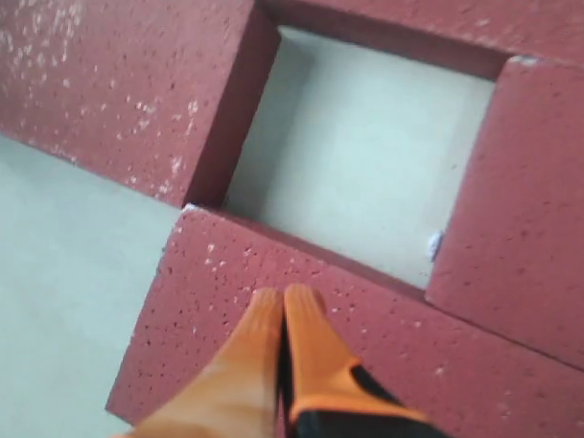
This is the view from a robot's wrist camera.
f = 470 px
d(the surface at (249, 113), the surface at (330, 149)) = 2 in
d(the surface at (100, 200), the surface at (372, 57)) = 8 in
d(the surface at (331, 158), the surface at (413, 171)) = 2 in
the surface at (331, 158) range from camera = 11 in
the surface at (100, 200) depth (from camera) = 12 in
